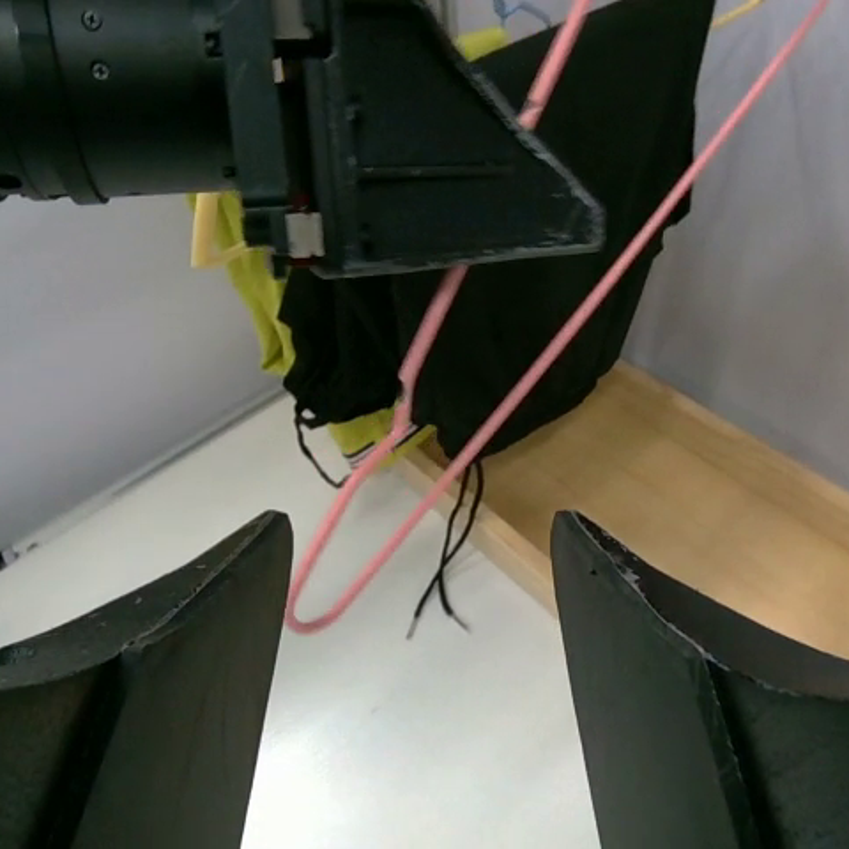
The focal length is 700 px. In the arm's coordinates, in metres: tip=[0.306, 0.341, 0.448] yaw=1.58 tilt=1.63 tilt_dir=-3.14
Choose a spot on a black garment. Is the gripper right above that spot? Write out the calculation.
Black garment: at (619, 115)
Going straight down, the gripper lands: below the image
Gap right in the image ≈ 0.107 m
Gap up in the image ≈ 0.314 m
Image right, in the arm's axes = (cos(yaw), sin(yaw)) = (cos(1.58), sin(1.58)) = (-0.009, 1.000)
Image up, in the arm's axes = (-sin(yaw), cos(yaw)) = (-1.000, -0.009)
Move = gap right × image right + gap up × image up = 0.107 × (-0.009, 1.000) + 0.314 × (-1.000, -0.009) = (-0.315, 0.104) m
Goal = tip + move = (0.306, 0.341) + (-0.315, 0.104) = (-0.009, 0.445) m
Distance to move = √((-0.315)² + 0.104²) = 0.332 m
Lined up (within 0.02 m)? 0.332 ≥ 0.02, so no
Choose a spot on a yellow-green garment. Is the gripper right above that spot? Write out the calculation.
Yellow-green garment: at (250, 273)
Going straight down, the gripper lands: below the image
Gap right in the image ≈ -0.141 m
Gap up in the image ≈ 0.343 m
Image right, in the arm's axes = (cos(yaw), sin(yaw)) = (cos(1.58), sin(1.58)) = (-0.009, 1.000)
Image up, in the arm's axes = (-sin(yaw), cos(yaw)) = (-1.000, -0.009)
Move = gap right × image right + gap up × image up = -0.141 × (-0.009, 1.000) + 0.343 × (-1.000, -0.009) = (-0.342, -0.144) m
Goal = tip + move = (0.306, 0.341) + (-0.342, -0.144) = (-0.036, 0.197) m
Distance to move = √((-0.342)² + (-0.144)²) = 0.371 m
Lined up (within 0.02 m)? 0.371 ≥ 0.02, so no
